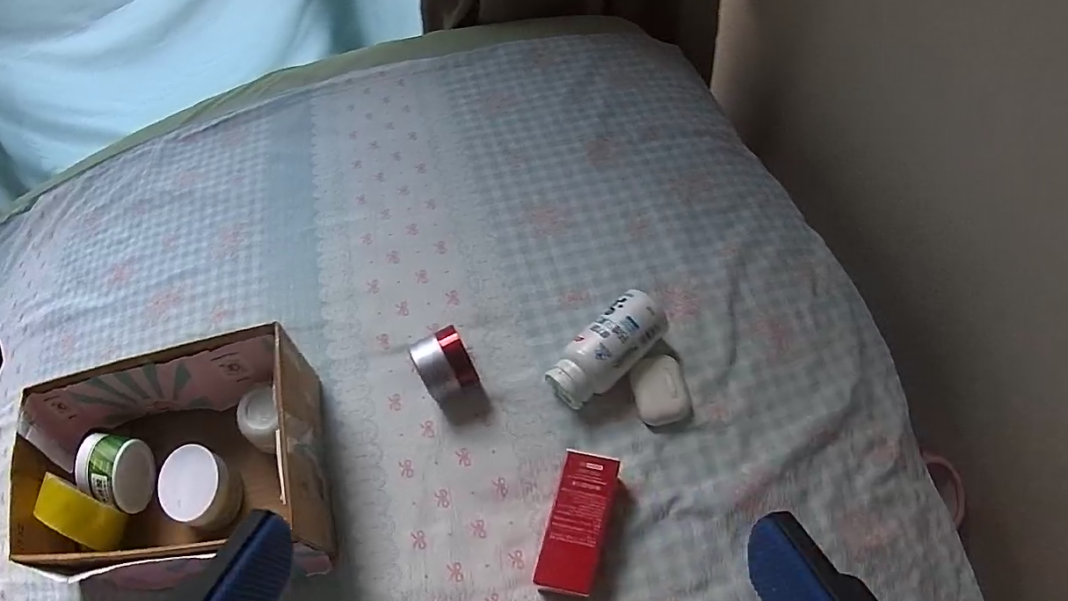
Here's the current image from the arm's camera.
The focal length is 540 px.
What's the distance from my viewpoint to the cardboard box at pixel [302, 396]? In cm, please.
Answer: The camera is 40.6 centimetres from the cardboard box at pixel [302, 396].
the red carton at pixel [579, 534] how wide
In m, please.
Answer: That'd be about 0.044 metres.
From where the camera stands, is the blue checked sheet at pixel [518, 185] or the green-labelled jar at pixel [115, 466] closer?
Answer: Should be the green-labelled jar.
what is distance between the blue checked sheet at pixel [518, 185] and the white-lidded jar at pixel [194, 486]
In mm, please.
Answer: I'd say 433 millimetres.
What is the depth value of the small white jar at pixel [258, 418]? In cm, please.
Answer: 40.4 centimetres.
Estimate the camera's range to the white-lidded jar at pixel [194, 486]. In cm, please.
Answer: It's roughly 38.4 centimetres from the lens.
